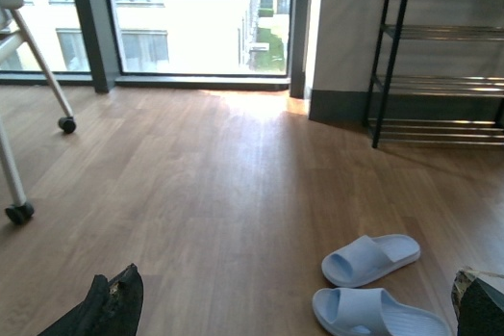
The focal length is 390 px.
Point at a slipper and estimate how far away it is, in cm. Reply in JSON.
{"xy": [364, 318], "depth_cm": 64.8}
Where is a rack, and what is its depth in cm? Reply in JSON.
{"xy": [501, 88], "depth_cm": 131.8}
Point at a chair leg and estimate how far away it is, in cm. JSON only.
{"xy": [66, 121], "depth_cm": 133.4}
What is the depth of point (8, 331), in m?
0.670
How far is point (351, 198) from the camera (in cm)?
100.9
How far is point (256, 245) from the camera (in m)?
0.853
